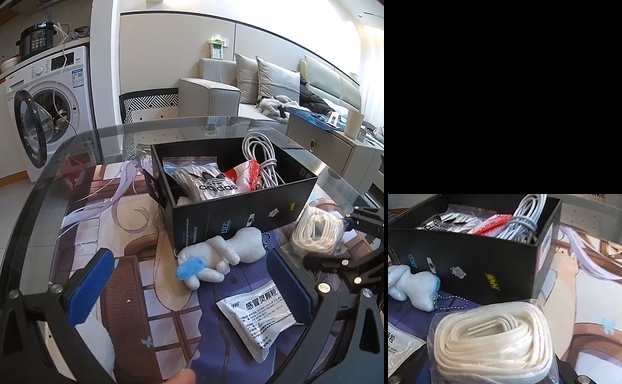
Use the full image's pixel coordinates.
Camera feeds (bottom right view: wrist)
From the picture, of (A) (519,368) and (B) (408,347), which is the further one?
(B) (408,347)

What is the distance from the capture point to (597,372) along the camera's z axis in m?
0.112

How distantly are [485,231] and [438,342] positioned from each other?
0.112 m

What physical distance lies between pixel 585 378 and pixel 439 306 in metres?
0.142

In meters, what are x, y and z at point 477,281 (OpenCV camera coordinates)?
(-0.023, -0.006, 0.141)

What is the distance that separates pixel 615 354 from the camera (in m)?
0.121

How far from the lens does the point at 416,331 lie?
14.2 cm

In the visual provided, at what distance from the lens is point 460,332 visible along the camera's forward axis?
108 millimetres

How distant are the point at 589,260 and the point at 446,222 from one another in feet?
0.608

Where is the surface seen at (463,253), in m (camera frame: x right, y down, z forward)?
(-0.030, -0.027, 0.125)

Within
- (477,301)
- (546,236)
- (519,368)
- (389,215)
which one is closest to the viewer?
(519,368)

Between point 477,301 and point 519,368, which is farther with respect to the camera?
point 477,301

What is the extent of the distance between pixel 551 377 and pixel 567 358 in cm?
5.3

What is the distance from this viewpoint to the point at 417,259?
0.509ft

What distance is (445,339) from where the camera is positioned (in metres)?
0.102

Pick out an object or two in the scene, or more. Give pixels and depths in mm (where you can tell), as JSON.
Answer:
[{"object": "white plush toy", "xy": [410, 287], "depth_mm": 152}, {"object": "black box", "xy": [469, 259], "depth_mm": 126}, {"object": "printed mat", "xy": [594, 304], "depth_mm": 160}, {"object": "grey cable coil", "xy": [523, 219]}]

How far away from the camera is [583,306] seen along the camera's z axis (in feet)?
0.519

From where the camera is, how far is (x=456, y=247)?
4.89 inches
